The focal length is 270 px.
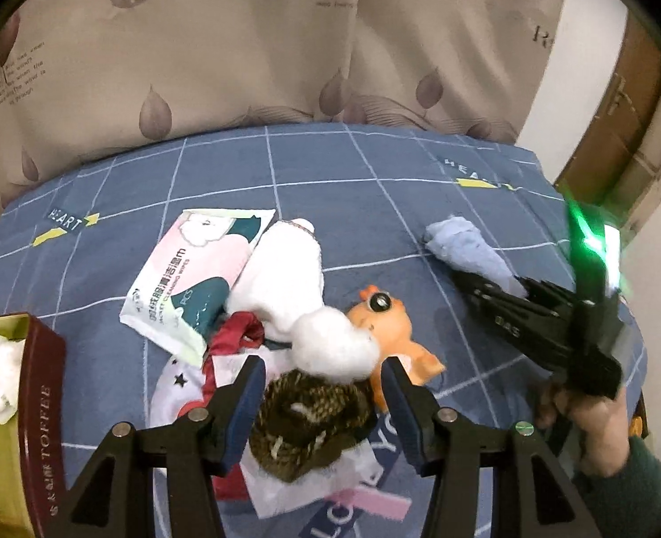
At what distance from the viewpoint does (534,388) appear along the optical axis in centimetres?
18.1

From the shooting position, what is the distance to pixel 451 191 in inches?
13.18

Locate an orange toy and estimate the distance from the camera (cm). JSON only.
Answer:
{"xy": [394, 332], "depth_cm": 15.9}

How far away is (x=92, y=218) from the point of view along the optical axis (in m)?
0.235

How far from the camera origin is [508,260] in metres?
0.274

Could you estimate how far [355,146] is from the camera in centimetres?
36.4

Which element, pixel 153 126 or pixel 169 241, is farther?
pixel 153 126

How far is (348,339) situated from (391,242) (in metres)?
0.152

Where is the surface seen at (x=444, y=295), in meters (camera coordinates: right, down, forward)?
(0.102, 0.023, 0.230)

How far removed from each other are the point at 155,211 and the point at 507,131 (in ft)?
2.197

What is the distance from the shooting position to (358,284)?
0.226m

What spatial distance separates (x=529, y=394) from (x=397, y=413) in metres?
0.190

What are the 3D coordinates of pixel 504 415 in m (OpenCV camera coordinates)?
(0.144, 0.116, 0.166)

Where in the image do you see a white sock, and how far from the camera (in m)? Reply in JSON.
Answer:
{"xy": [283, 270], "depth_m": 0.178}

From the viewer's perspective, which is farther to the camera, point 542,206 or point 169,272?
point 542,206

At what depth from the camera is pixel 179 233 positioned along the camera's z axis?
18.7cm

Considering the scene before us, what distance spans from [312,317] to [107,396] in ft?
0.555

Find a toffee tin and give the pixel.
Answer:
(29,426)

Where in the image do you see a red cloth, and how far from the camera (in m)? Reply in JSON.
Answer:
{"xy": [238, 337], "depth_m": 0.153}

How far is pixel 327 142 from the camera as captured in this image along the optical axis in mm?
361

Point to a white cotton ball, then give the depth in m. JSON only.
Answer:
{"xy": [332, 345], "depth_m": 0.125}

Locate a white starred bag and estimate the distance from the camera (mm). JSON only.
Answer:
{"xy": [180, 386], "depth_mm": 132}

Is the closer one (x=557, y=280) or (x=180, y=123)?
(x=557, y=280)
